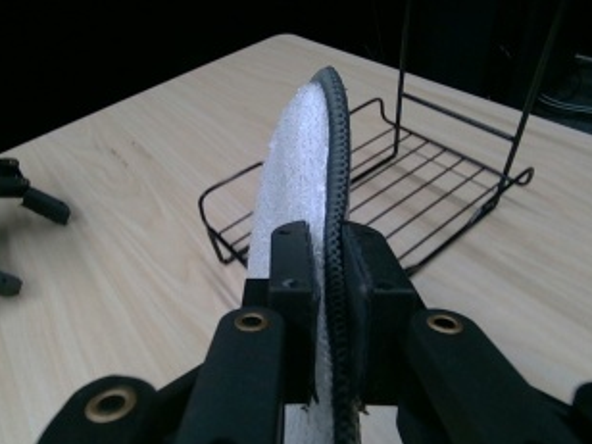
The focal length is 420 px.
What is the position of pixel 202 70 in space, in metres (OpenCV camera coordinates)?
(-0.133, -0.217, 0.592)

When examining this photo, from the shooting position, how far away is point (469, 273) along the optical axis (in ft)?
0.962

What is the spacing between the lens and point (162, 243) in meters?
0.350

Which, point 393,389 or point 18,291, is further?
point 18,291

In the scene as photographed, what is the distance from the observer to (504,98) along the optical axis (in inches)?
54.68

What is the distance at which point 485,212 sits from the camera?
1.082 feet

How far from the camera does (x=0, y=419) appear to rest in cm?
25.6

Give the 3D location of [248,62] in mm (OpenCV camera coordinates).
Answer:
(-67, -227, 593)

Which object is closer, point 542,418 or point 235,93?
point 542,418

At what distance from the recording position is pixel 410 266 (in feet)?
0.989

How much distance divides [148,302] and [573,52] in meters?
1.945

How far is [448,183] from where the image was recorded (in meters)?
0.361

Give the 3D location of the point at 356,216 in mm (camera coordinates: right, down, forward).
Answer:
(49, -5, 346)

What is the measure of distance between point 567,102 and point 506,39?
0.452 meters

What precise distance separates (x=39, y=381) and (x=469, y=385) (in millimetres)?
303

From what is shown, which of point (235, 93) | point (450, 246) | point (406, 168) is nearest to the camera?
point (450, 246)

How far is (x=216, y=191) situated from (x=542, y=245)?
0.886ft

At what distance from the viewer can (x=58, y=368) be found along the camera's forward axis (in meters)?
0.277

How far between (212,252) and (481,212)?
0.214 metres

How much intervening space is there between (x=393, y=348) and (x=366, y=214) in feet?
0.903

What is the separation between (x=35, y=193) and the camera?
0.363 metres

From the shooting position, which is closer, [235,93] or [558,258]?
[558,258]

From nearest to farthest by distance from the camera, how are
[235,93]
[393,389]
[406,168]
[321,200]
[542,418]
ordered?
[542,418], [393,389], [321,200], [406,168], [235,93]
